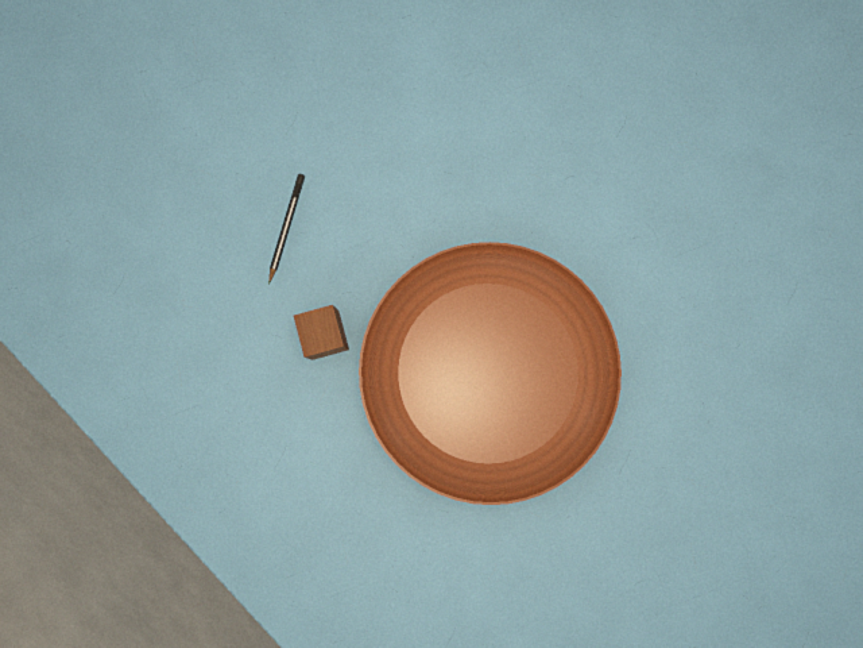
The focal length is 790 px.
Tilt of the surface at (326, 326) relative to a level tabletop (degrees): 0°
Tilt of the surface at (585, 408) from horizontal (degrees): 22°
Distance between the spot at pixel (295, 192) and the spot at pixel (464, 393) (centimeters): 24.6 centimeters
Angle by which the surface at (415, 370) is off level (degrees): 0°
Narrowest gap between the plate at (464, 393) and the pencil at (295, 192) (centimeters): 10.5 centimeters
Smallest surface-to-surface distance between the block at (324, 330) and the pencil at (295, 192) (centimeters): 4.6 centimeters
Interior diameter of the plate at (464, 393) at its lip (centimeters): 22.9 centimeters
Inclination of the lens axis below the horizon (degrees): 84°
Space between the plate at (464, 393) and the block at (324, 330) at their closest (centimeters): 1.4 centimeters
